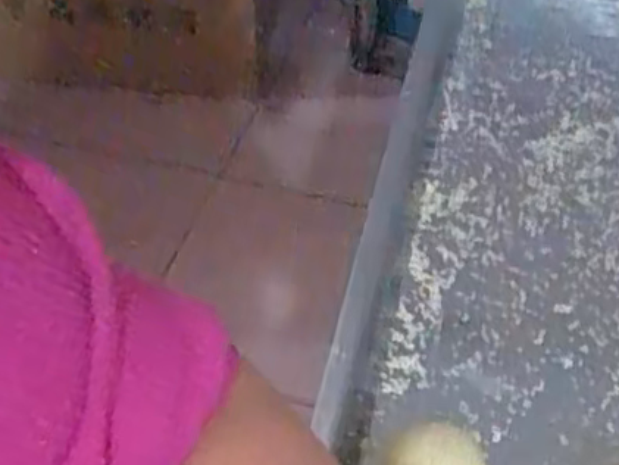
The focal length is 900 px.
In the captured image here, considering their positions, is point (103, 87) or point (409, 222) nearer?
point (103, 87)

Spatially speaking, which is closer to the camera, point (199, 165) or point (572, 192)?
point (199, 165)

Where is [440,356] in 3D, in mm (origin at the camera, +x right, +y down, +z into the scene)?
(70, 66, 475)

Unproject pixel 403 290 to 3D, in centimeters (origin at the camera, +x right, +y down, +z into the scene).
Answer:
(5.3, 3.3, 50.6)

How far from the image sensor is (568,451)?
0.43 meters

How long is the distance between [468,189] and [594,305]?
0.393 ft

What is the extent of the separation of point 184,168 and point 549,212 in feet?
0.74

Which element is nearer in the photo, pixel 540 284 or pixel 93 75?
pixel 93 75

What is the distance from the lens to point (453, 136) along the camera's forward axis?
604 millimetres

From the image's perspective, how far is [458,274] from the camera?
519mm

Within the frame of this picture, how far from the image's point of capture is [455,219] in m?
0.55

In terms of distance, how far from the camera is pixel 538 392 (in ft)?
1.50

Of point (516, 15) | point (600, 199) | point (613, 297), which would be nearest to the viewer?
point (613, 297)

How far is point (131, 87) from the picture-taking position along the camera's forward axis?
18.55 inches

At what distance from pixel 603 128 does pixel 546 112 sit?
43 millimetres

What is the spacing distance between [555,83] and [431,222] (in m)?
0.18

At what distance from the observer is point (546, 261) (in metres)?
0.52

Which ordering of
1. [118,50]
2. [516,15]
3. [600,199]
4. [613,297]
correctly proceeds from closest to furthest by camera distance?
[118,50]
[613,297]
[600,199]
[516,15]

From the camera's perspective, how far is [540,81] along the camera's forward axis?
653 mm

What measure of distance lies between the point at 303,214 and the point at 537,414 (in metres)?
0.17

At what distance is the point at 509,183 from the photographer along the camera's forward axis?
1.908ft

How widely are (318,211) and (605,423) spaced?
195 mm

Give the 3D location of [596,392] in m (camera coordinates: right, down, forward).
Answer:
(0.151, 0.084, 0.456)
